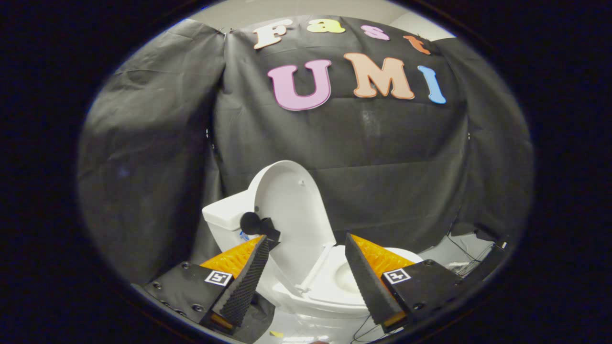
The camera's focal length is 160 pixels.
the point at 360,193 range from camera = 75.3 centimetres
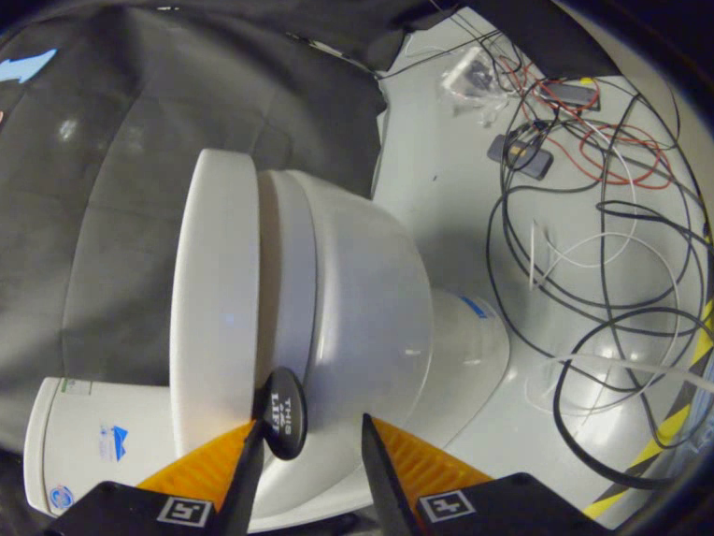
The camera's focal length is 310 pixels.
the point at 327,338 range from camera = 15.1 centimetres
